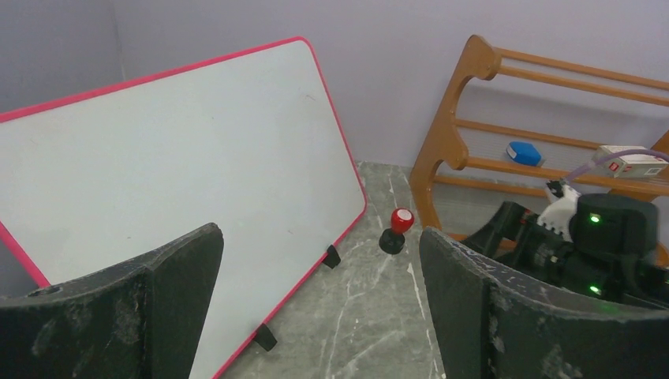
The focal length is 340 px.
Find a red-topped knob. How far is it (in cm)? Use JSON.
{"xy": [402, 216], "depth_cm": 53.1}
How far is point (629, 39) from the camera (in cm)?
59.7
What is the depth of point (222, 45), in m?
0.597
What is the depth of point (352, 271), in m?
0.528
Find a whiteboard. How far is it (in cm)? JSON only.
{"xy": [203, 144], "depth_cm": 36.2}
